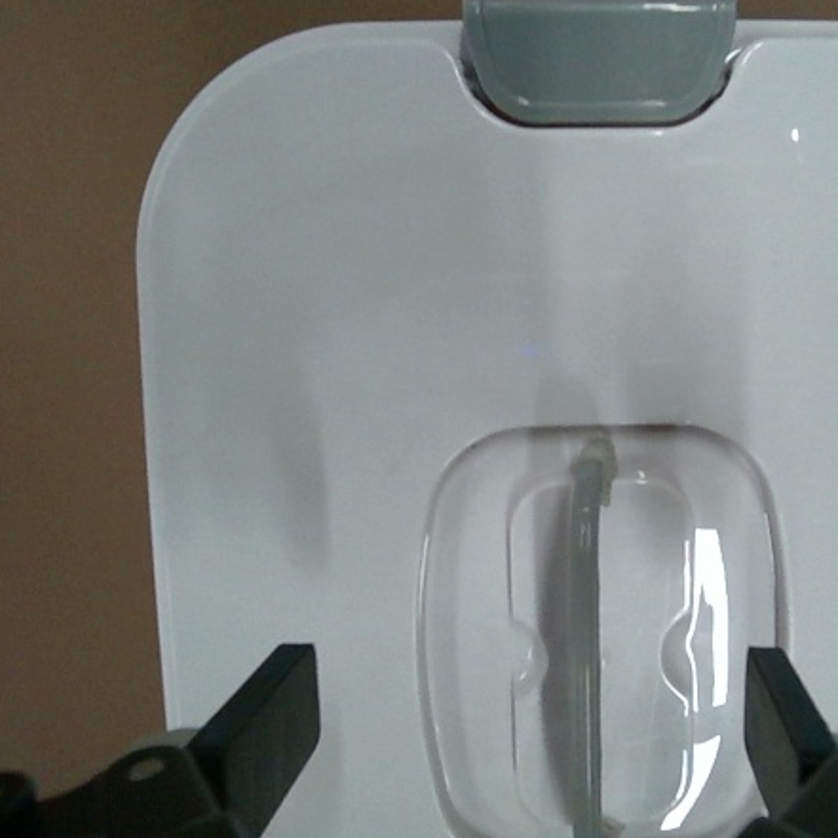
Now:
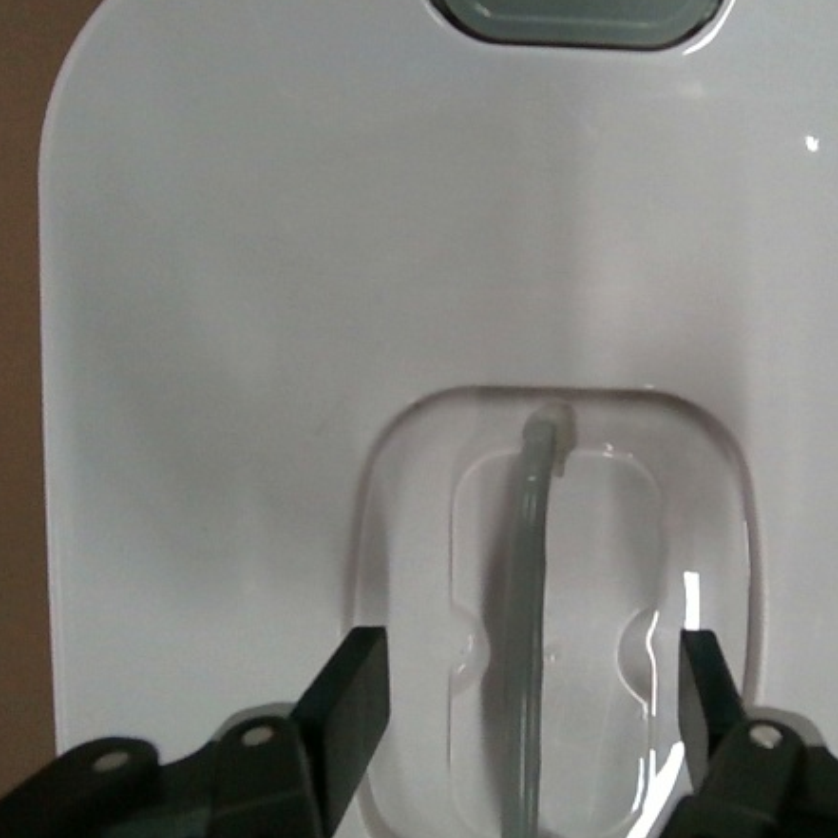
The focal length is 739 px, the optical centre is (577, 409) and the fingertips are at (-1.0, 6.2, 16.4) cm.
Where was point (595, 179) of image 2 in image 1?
[621, 242]
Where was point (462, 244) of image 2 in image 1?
[507, 305]
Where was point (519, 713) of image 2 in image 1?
[583, 717]
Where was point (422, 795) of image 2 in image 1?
[492, 789]
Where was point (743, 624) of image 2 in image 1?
[771, 626]
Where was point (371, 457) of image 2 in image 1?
[436, 492]
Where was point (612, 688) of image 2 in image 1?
[657, 688]
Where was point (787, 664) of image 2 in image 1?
[812, 661]
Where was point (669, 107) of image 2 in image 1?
[684, 175]
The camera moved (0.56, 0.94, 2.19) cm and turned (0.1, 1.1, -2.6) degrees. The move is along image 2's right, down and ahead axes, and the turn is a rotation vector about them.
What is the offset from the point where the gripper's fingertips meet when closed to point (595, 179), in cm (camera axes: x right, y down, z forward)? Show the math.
Same point in image 1: (621, 242)
Lens distortion: small
Corrected for the turn = (621, 242) rotated by (-0.1, -1.1, 2.6) degrees = (614, 245)
Parallax in y = 245 - 179 = 66 px
Pixels from centre = 245 - 409 = -164 px
Depth = (focal length * move down - pixels from centre * move ahead) / parallax = (739 * 0.94 - (-164) * 2.19) / 66 = (694.66 - (-359.16)) / 66 = 1053.82 / 66 = 16.0 cm
Right of the camera = (x - centre x) * depth / focal length = (595 - 577) * 16.0 / 739 = 0.4 cm
Down from the camera = (y - centre y) * depth / focal length = (179 - 409) * 16.0 / 739 = -5.0 cm
From the fingertips = (right, down, depth) - fingertips = (0.4, -5.0, 16.0) - (-1.0, 6.2, 16.4) = (1.4, -11.2, -0.4) cm
Would the fingertips close on that exact spot? no
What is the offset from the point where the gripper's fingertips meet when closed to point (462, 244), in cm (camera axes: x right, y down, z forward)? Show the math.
Same point in image 1: (507, 305)
Lens distortion: small
Corrected for the turn = (507, 305) rotated by (-0.1, -1.1, 2.6) degrees = (497, 303)
Parallax in y = 303 - 244 = 59 px
Pixels from centre = 303 - 409 = -106 px
Depth = (focal length * move down - pixels from centre * move ahead) / parallax = (739 * 0.94 - (-106) * 2.19) / 59 = (694.66 - (-232.14)) / 59 = 926.8 / 59 = 15.7 cm
Right of the camera = (x - centre x) * depth / focal length = (462 - 577) * 15.7 / 739 = -2.4 cm
Down from the camera = (y - centre y) * depth / focal length = (244 - 409) * 15.7 / 739 = -3.5 cm
From the fingertips = (right, down, depth) - fingertips = (-2.4, -3.5, 15.7) - (-1.0, 6.2, 16.4) = (-1.4, -9.7, -0.7) cm
Would the fingertips close on that exact spot? no
